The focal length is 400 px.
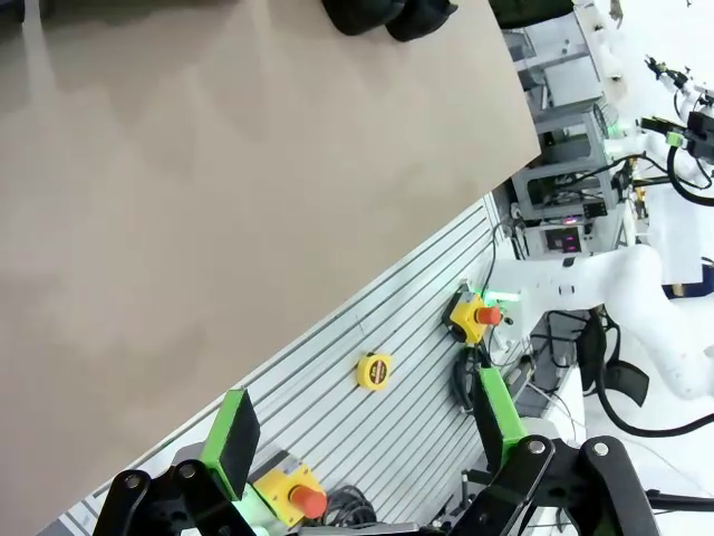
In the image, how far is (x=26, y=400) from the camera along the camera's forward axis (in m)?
0.228

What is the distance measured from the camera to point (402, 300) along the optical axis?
728 millimetres

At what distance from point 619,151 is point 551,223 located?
28.96 inches

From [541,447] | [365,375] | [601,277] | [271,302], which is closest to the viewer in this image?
[541,447]

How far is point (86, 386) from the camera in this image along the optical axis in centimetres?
26.5

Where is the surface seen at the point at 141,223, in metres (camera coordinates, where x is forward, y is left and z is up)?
(0.304, 0.183, 0.043)

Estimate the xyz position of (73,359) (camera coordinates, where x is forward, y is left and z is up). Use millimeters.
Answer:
(260, 227, -66)

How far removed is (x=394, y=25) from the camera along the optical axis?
0.509 m

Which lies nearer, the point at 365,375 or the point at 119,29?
the point at 119,29

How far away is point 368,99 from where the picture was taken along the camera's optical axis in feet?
1.615

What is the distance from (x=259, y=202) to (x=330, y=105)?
0.156 metres

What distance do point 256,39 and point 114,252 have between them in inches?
10.51

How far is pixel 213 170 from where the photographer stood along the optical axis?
35.1 centimetres

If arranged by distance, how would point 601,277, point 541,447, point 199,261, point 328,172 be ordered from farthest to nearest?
point 601,277 > point 328,172 > point 199,261 > point 541,447

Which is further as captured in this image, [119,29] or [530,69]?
[530,69]

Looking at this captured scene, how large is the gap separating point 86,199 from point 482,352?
0.798 metres

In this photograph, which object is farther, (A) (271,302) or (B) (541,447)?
(A) (271,302)

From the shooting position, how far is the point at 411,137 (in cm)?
54.6

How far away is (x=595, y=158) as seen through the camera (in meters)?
2.098

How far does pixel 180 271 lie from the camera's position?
1.078ft

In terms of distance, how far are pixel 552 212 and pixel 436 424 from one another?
215.1 centimetres

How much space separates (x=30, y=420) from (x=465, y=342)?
803 mm

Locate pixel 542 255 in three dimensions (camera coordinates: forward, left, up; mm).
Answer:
(2816, -1355, 146)
